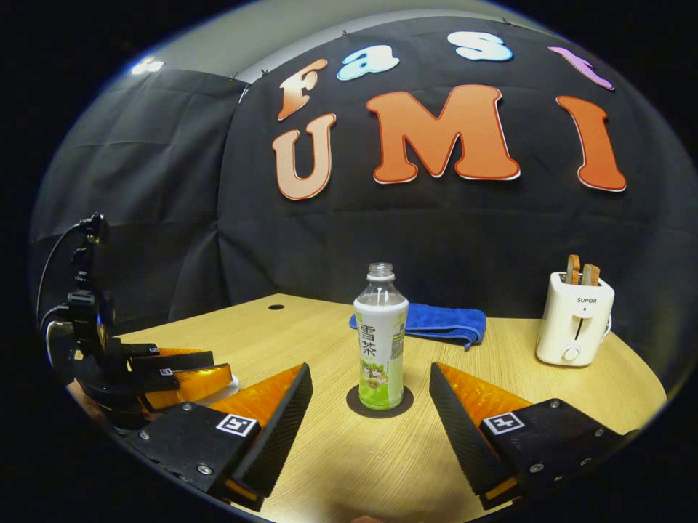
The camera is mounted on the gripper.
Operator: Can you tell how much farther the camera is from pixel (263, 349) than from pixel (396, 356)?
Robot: 20.3 cm
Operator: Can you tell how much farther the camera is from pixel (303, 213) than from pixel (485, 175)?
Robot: 31.3 cm
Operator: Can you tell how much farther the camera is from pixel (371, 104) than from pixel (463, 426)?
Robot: 44.8 cm
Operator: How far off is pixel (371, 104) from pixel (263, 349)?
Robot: 74.7 cm
